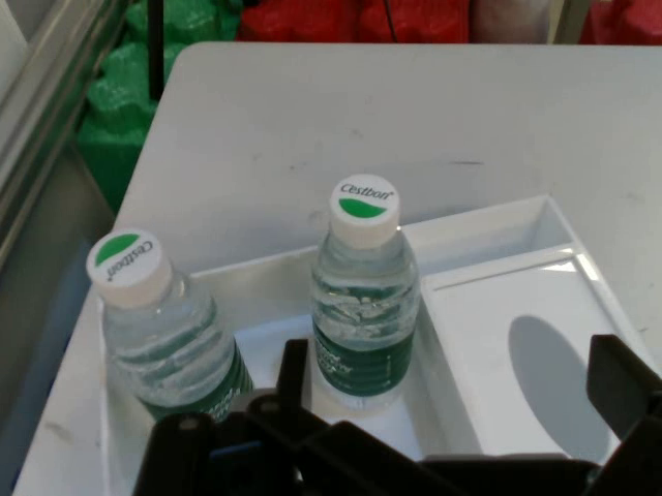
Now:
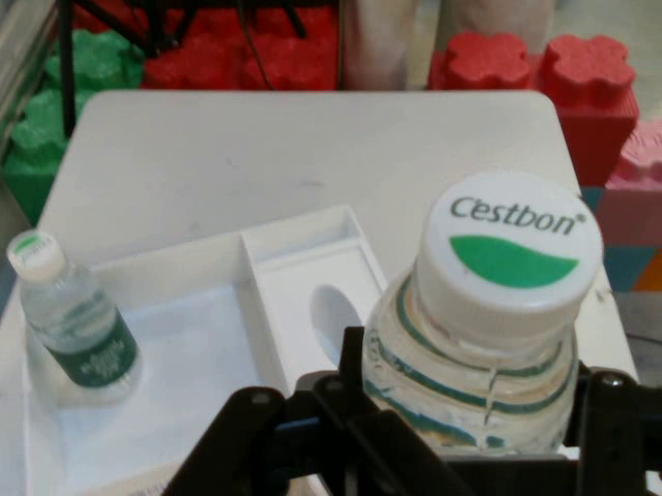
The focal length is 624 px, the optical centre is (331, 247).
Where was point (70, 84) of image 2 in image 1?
[160, 37]
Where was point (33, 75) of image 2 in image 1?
[114, 26]
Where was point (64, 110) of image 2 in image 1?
[150, 67]
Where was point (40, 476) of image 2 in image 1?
out of view
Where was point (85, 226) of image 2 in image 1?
[177, 211]
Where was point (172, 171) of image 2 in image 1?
[284, 142]
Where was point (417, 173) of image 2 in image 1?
[612, 151]
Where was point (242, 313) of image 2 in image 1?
hidden
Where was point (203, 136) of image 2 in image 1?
[321, 99]
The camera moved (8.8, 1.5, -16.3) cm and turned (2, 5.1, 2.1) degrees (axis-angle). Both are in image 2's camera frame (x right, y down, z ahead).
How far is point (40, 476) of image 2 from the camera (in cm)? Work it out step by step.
Match in image 1: out of view, so can't triangulate
Depth by eye ≈ 44.9 cm
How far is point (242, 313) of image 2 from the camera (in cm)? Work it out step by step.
Match in image 1: hidden, so can't triangulate
Depth by eye ≈ 60.7 cm
